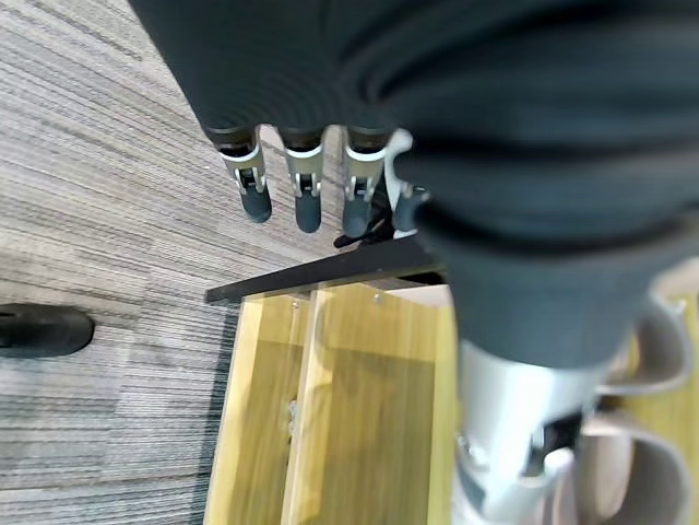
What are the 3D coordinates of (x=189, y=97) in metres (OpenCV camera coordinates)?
(-0.037, -0.041, 0.074)

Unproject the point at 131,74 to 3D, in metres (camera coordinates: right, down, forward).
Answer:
(-0.343, -0.318, 0.516)

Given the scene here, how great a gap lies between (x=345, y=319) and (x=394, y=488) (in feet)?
0.68

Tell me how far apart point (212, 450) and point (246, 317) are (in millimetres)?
224

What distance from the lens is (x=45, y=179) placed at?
44.8 centimetres

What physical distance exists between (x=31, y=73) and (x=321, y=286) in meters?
0.50

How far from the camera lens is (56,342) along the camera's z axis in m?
0.41

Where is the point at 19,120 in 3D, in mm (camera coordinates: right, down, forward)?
(-439, -212, 434)

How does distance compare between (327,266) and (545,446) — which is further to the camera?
(327,266)

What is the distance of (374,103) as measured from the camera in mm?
64

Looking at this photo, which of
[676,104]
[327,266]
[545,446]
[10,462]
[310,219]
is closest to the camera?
[676,104]

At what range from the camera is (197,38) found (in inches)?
2.21

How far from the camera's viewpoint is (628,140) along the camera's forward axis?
39 millimetres

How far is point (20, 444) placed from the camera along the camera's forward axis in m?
0.41

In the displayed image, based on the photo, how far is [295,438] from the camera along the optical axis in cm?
33.1

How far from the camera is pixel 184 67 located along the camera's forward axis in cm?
6.4

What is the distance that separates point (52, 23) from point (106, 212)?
0.888 ft

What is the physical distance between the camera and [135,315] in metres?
0.49

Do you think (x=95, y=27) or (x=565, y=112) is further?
(x=95, y=27)

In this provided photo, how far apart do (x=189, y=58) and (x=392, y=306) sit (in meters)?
0.37

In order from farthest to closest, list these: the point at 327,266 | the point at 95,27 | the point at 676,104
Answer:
1. the point at 95,27
2. the point at 327,266
3. the point at 676,104

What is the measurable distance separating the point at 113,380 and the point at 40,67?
0.43 m

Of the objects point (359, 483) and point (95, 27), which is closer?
point (359, 483)
